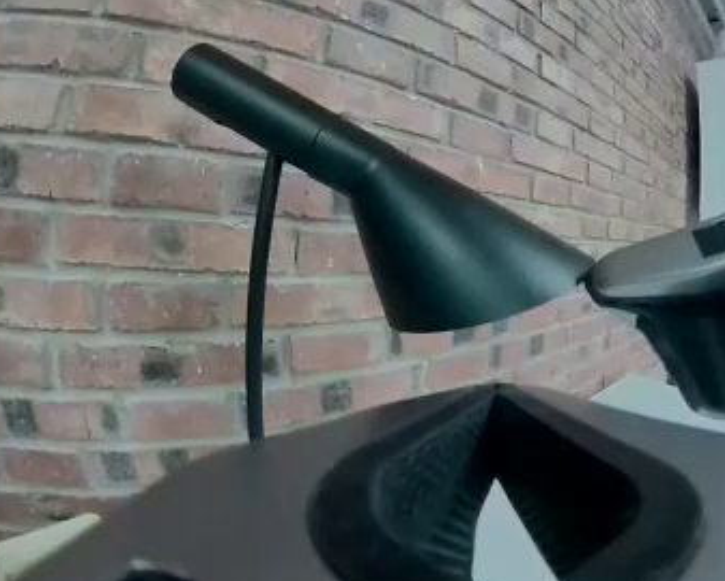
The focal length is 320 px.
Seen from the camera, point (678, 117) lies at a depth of 69.3 cm.
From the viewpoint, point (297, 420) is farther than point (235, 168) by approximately 7.6 cm.
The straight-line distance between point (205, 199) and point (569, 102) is 61.9 cm.
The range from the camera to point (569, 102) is 46.8 cm.
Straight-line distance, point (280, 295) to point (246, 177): 12.6 cm.
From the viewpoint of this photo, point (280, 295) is 37.0 cm away.
